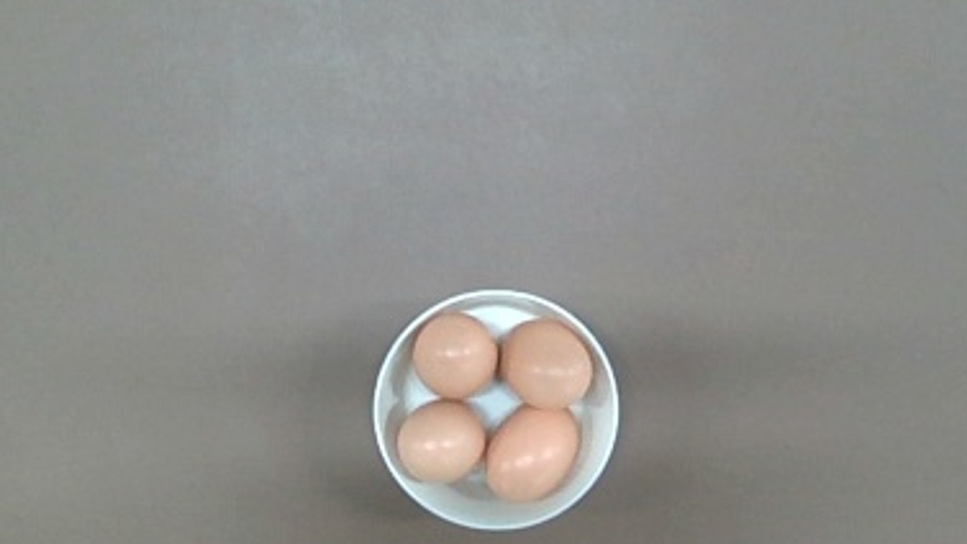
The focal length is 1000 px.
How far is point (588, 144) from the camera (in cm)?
51.7
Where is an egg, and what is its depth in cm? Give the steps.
Pixel: (537, 445)
Edge pixels: (528, 502), (536, 408)
Apparent size = √((536 − 528)² + (502 − 408)²) = 94 px
True size ≈ 4.7 cm
Distance from the camera = focal length × true size ÷ apparent size = 1000 × 4.7 ÷ 94 = 50.0 cm
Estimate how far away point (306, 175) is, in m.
0.520
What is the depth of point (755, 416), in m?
0.532
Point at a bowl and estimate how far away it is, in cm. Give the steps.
Pixel: (462, 504)
Edge pixels: (373, 410), (616, 410)
Apparent size = 616 − 373 = 243 px
True size ≈ 12.1 cm
Distance from the camera = focal length × true size ÷ apparent size = 1000 × 12.1 ÷ 243 = 49.8 cm
